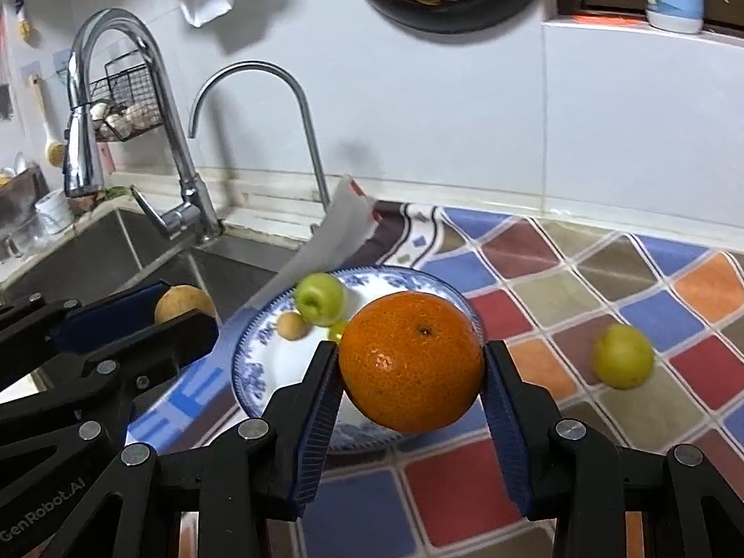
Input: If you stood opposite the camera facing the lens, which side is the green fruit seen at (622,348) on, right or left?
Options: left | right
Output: left
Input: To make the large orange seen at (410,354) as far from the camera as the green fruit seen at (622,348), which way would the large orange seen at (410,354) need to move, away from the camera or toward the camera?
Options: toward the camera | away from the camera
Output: away from the camera
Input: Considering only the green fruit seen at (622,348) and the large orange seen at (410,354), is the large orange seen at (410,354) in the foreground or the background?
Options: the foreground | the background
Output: the foreground
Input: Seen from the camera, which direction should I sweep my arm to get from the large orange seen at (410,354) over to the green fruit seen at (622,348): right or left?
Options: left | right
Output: right
